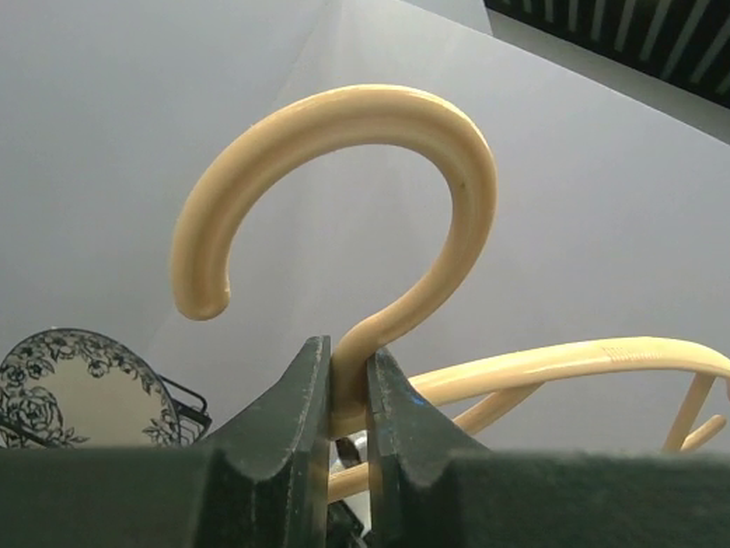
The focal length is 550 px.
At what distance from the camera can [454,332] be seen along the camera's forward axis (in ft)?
2.727

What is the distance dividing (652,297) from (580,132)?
246 mm

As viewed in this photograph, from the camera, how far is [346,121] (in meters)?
0.093

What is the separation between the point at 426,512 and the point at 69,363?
63.3 centimetres

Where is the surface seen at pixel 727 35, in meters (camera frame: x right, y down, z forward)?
(1.689, -1.108, 2.586)

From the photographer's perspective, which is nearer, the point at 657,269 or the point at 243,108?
the point at 657,269

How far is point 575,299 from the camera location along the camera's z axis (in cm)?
77.1

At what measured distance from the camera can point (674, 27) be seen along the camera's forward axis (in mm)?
2760

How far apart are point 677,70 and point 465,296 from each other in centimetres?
302.3

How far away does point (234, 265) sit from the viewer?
973 mm

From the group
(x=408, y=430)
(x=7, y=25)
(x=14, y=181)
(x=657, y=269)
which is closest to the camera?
(x=408, y=430)

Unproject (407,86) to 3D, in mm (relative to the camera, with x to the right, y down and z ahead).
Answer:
(65, -293, 864)

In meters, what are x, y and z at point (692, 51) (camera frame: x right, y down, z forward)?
(1.695, -1.151, 2.869)

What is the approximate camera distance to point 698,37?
8.979 ft

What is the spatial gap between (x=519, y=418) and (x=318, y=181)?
0.486 m

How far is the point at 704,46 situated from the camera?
2784 mm

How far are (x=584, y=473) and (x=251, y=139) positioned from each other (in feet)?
0.252

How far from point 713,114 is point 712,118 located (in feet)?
0.084

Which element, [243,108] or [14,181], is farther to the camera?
[243,108]

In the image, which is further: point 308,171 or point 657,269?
point 308,171

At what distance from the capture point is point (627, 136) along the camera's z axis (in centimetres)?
75.0

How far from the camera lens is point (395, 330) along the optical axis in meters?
0.128

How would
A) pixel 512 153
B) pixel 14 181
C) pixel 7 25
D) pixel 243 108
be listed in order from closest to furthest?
pixel 7 25
pixel 14 181
pixel 512 153
pixel 243 108
